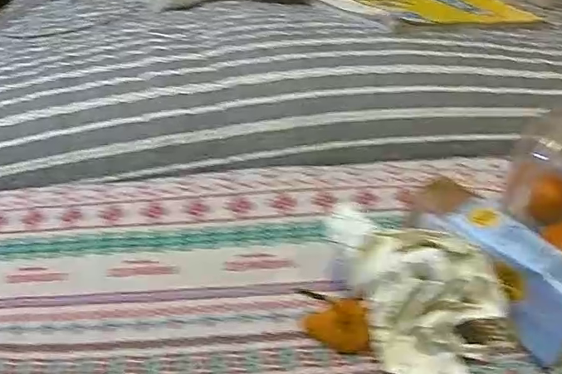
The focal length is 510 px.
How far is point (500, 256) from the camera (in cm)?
24.1
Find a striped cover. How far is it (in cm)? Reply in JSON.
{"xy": [198, 86], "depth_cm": 37.6}
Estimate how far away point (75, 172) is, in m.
0.364
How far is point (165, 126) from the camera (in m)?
0.369
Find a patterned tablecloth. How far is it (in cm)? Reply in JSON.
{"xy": [132, 310], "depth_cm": 28.3}
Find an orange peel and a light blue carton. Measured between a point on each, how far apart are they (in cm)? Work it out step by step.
Orange peel: pixel (339, 327), depth ≈ 26.1 cm
Light blue carton: pixel (535, 277), depth ≈ 23.1 cm
Difference in the image plane ≈ 9.9 cm
Depth difference = 26.1 − 23.1 = 3.0 cm
Total distance = √(difference in the image plane² + depth difference²) = √(9.9² + 3.0²) = 10.3 cm
